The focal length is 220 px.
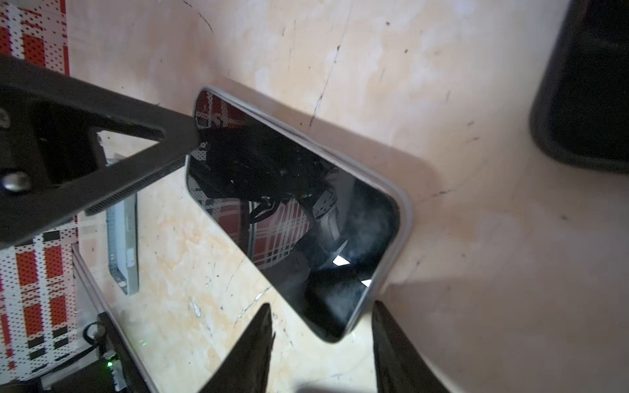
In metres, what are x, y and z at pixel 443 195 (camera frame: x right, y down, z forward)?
(0.046, 0.001, 0.082)

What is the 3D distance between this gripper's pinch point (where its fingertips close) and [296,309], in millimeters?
24

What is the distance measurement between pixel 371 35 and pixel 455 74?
37 millimetres

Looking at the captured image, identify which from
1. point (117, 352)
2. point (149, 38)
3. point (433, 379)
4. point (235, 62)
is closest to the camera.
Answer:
point (433, 379)

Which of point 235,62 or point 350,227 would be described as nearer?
point 350,227

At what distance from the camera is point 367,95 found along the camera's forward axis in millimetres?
93

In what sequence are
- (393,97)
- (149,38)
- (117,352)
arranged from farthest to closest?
1. (117,352)
2. (149,38)
3. (393,97)

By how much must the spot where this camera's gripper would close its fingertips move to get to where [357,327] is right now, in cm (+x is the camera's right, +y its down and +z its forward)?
(2.0, 1.1, 1.2)

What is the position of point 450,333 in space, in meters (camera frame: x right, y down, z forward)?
(0.051, 0.051, 0.085)

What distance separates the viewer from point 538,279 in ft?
0.228

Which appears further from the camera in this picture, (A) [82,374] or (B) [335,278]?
(A) [82,374]

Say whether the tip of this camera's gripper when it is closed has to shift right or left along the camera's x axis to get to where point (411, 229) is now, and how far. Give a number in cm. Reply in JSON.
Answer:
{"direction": "right", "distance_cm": 3.8}

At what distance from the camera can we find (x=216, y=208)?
145 mm

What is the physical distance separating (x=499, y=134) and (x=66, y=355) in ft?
2.898

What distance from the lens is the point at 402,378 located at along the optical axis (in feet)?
0.204

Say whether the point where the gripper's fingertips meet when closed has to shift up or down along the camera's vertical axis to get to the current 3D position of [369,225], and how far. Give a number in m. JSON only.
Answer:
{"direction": "up", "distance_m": 0.038}

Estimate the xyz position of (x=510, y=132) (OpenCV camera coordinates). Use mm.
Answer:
(61, -18, 70)

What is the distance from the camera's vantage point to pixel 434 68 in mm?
79

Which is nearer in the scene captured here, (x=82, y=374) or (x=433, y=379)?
(x=433, y=379)

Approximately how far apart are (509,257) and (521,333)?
0.024 metres

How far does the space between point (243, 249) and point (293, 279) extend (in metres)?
0.039

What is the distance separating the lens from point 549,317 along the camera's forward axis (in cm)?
6.9

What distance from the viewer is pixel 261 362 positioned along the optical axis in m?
0.080

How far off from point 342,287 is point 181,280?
0.580 feet

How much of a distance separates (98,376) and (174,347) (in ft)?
0.521

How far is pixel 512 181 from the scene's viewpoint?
7.1cm

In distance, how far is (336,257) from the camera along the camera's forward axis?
0.100 metres
